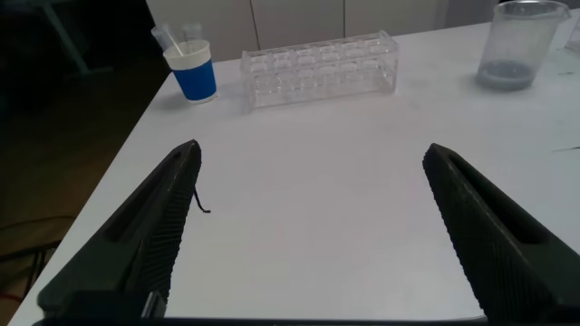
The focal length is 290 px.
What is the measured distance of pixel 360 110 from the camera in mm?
440

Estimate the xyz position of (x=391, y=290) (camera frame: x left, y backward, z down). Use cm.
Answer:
(-8.8, -23.9, 10.5)

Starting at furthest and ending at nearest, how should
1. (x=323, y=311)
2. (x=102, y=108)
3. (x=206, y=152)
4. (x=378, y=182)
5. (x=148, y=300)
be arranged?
(x=102, y=108), (x=206, y=152), (x=378, y=182), (x=323, y=311), (x=148, y=300)

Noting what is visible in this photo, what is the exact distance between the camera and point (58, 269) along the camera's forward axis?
29.5cm

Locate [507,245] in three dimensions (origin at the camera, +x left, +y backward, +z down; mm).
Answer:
(-54, -71, 20)

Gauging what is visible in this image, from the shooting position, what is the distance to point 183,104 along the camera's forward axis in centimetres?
53.3

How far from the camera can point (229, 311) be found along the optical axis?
0.245m

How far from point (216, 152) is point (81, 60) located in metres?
3.634

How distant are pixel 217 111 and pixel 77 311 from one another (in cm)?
45.9

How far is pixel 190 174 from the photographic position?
105 millimetres

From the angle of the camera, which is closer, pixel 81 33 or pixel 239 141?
pixel 239 141

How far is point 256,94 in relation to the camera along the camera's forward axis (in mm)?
473

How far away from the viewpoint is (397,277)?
9.70 inches

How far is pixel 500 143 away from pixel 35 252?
4.448ft

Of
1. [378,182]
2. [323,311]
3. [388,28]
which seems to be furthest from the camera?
[388,28]

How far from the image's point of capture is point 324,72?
17.95 inches

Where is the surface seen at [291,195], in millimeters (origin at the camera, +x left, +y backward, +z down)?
(-8, -332, 38)

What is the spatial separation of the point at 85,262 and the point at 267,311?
204 mm

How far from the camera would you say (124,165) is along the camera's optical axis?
0.417 meters

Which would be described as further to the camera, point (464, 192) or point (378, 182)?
point (378, 182)

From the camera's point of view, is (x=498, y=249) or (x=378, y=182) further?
(x=378, y=182)

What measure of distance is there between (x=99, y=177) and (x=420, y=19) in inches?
71.54

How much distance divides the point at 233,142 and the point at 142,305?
0.362 metres
